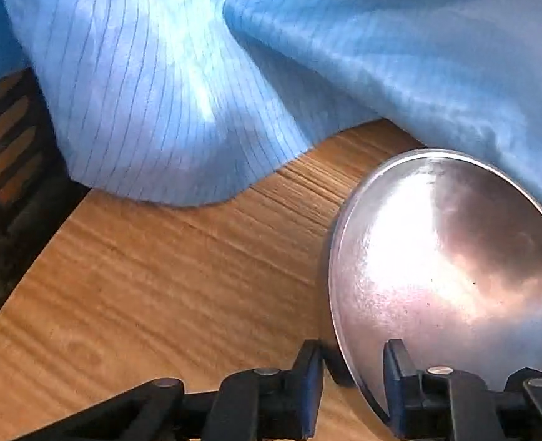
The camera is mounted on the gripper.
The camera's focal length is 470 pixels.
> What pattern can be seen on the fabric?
The fabric has thin, closely spaced stripes.
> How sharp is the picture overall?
Somewhat soft and blurry
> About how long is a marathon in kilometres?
About 42.2 km
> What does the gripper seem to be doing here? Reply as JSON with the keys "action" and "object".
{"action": "gripping or reaching for the rim", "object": "shiny metal bowl"}
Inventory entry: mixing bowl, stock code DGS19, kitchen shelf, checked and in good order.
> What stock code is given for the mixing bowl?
DGS19
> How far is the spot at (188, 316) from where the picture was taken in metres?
~0.198 meters
